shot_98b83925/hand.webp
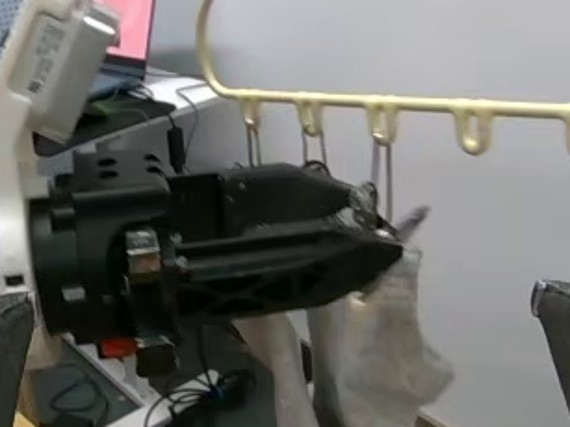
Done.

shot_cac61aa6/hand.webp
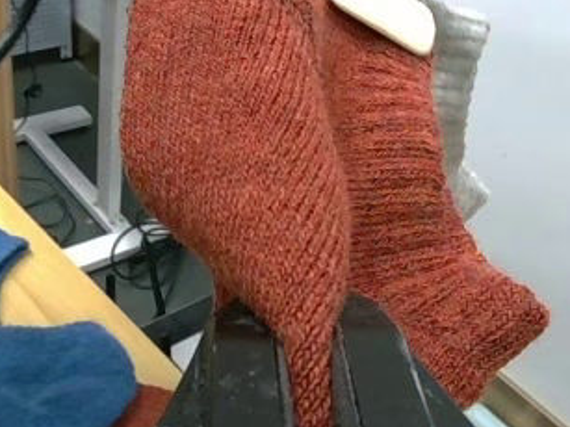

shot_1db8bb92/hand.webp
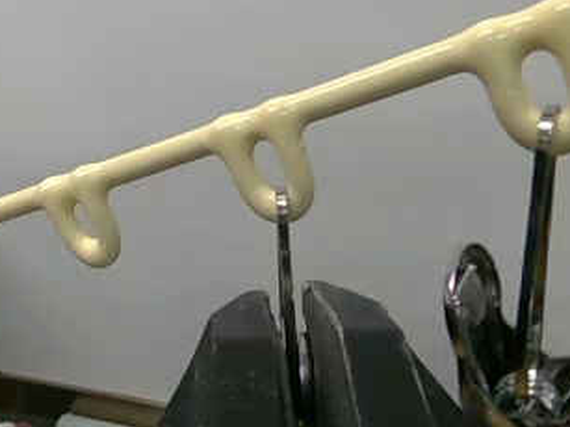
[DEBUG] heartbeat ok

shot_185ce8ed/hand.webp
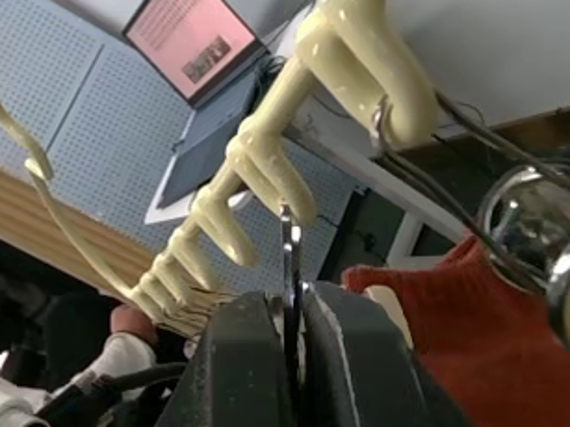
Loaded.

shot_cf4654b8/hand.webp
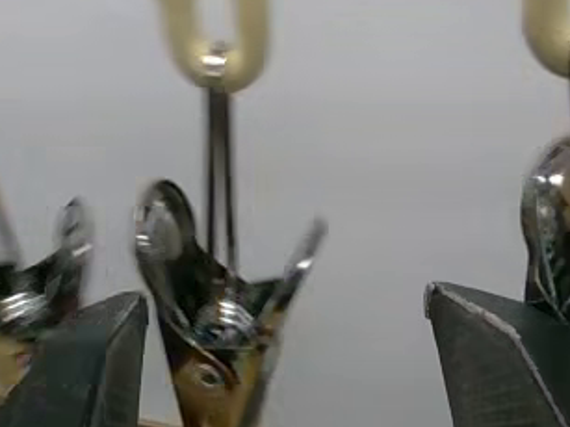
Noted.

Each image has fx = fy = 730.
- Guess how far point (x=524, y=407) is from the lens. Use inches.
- ~3.0 inches
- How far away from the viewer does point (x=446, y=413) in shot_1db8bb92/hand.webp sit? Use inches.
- ~2.9 inches
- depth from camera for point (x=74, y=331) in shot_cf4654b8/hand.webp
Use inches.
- ~3.3 inches
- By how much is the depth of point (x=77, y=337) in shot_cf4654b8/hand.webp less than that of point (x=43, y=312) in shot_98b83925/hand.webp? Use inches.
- 5.0 inches
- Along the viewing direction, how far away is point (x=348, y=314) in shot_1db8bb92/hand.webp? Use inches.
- ~3.5 inches
